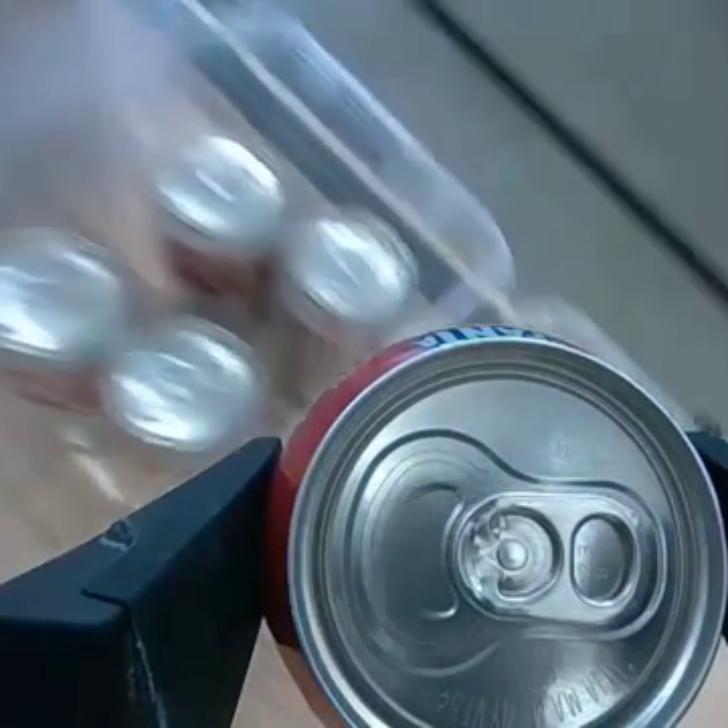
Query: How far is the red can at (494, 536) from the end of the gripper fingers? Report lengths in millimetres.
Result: 24
